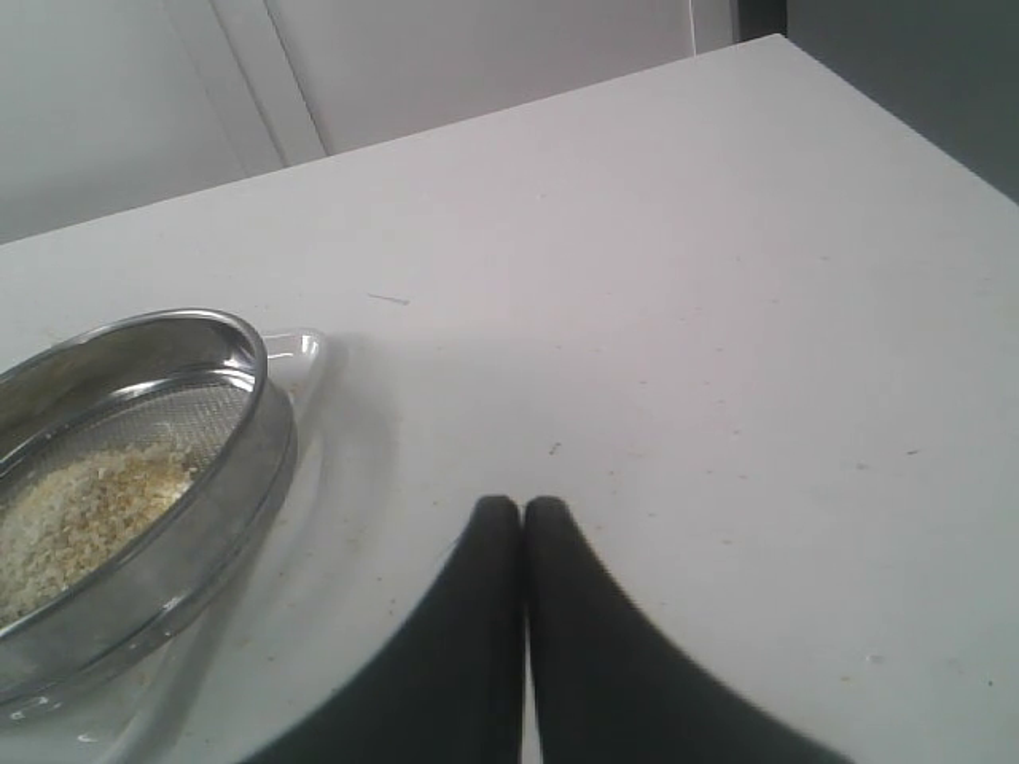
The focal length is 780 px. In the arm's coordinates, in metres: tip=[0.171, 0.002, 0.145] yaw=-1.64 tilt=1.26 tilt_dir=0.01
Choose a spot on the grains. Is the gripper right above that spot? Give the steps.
Grains: at (80, 510)
Going straight down, the gripper lands: below the image
Gap right in the image ≈ -0.220 m
Gap up in the image ≈ 0.158 m
Image right, in the arm's axes = (cos(yaw), sin(yaw)) = (cos(-1.64), sin(-1.64)) = (-0.069, -0.998)
Image up, in the arm's axes = (-sin(yaw), cos(yaw)) = (0.998, -0.069)
Move = gap right * image right + gap up * image up = -0.220 * (-0.069, -0.998) + 0.158 * (0.998, -0.069) = (0.173, 0.209) m
New position = tip + move = (0.171, 0.002) + (0.173, 0.209) = (0.344, 0.211) m
Length of the move = sqrt(0.173^2 + 0.209^2) = 0.271 m
Lined up (within 0.02 m)? 0.271 >= 0.02, so no
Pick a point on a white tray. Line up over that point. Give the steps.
White tray: at (304, 349)
Going straight down, the gripper lands: below the image
Gap right in the image ≈ -0.152 m
Gap up in the image ≈ 0.283 m
Image right, in the arm's axes = (cos(yaw), sin(yaw)) = (cos(-1.64), sin(-1.64)) = (-0.069, -0.998)
Image up, in the arm's axes = (-sin(yaw), cos(yaw)) = (0.998, -0.069)
Move = gap right * image right + gap up * image up = -0.152 * (-0.069, -0.998) + 0.283 * (0.998, -0.069) = (0.293, 0.132) m
New position = tip + move = (0.171, 0.002) + (0.293, 0.132) = (0.464, 0.134) m
Length of the move = sqrt(0.293^2 + 0.132^2) = 0.321 m
Lined up to begin with (within 0.02 m)? 0.321 >= 0.02, so no
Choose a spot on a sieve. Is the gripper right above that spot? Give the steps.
Sieve: at (241, 462)
Going straight down, the gripper lands: below the image
Gap right in the image ≈ -0.132 m
Gap up in the image ≈ 0.147 m
Image right, in the arm's axes = (cos(yaw), sin(yaw)) = (cos(-1.64), sin(-1.64)) = (-0.069, -0.998)
Image up, in the arm's axes = (-sin(yaw), cos(yaw)) = (0.998, -0.069)
Move = gap right * image right + gap up * image up = -0.132 * (-0.069, -0.998) + 0.147 * (0.998, -0.069) = (0.156, 0.122) m
New position = tip + move = (0.171, 0.002) + (0.156, 0.122) = (0.327, 0.124) m
Length of the move = sqrt(0.156^2 + 0.122^2) = 0.198 m
Lined up (within 0.02 m)? 0.198 >= 0.02, so no
